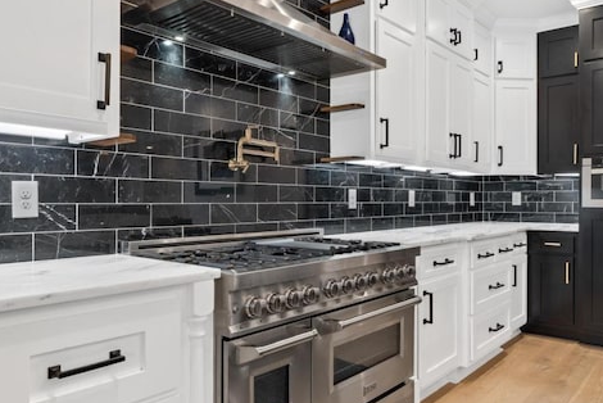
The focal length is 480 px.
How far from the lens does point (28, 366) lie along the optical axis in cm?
120

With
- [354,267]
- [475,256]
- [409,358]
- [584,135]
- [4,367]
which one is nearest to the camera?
[4,367]

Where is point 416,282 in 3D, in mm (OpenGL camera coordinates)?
(606, -428, -2499)

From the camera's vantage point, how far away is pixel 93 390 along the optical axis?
4.28ft

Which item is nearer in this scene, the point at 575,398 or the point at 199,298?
the point at 199,298

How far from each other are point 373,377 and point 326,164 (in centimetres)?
128

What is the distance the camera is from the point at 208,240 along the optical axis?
225 cm

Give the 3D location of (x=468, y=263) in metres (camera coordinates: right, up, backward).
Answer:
(1.09, -0.40, -3.06)

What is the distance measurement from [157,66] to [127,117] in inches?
10.8

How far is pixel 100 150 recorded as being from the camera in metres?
1.92

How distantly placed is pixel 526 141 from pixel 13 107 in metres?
4.08

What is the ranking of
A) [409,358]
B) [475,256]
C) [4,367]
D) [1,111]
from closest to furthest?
[4,367] → [1,111] → [409,358] → [475,256]

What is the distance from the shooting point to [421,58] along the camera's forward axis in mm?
3190

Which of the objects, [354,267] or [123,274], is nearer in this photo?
[123,274]

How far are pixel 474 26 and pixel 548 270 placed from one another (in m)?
2.14

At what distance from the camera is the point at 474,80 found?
393cm

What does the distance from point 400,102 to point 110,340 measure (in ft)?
7.46

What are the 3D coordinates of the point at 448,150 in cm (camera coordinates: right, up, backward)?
(110, 38, -355)

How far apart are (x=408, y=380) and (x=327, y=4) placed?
2.19 meters

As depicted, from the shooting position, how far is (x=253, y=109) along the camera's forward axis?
99.9 inches

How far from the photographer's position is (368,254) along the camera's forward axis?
85.0 inches

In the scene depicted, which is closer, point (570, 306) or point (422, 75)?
point (422, 75)

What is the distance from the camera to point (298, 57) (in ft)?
8.01
